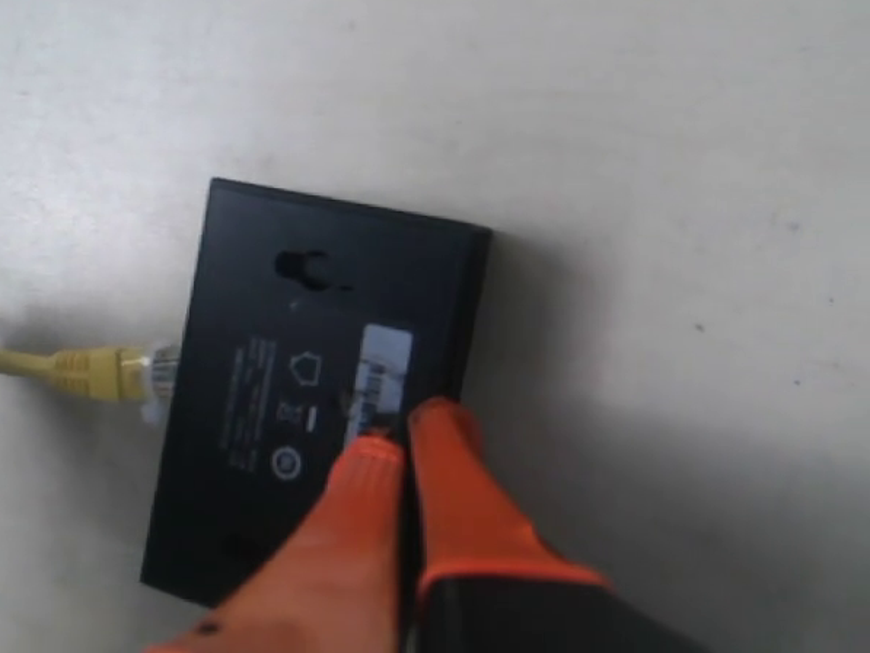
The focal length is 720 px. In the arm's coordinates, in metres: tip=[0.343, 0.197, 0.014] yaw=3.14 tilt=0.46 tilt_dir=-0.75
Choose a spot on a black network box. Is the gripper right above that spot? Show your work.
Black network box: at (331, 319)
Where the gripper would land: (453, 437)
Error right in the picture ≈ -0.016 m
Error up in the picture ≈ 0.026 m
Picture right, in the arm's axes = (cos(yaw), sin(yaw)) = (cos(3.14), sin(3.14)) = (-1.000, 0.002)
Picture up, in the arm's axes = (-sin(yaw), cos(yaw)) = (-0.002, -1.000)
Move = error right × picture right + error up × picture up = -0.016 × (-1.000, 0.002) + 0.026 × (-0.002, -1.000) = (0.016, -0.026) m
Goal = tip + move = (0.343, 0.197) + (0.016, -0.026) = (0.359, 0.171) m
Length of the move = √(0.016² + (-0.026)²) = 0.031 m
Lined up (within 0.02 m)? 0.031 ≥ 0.02, so no
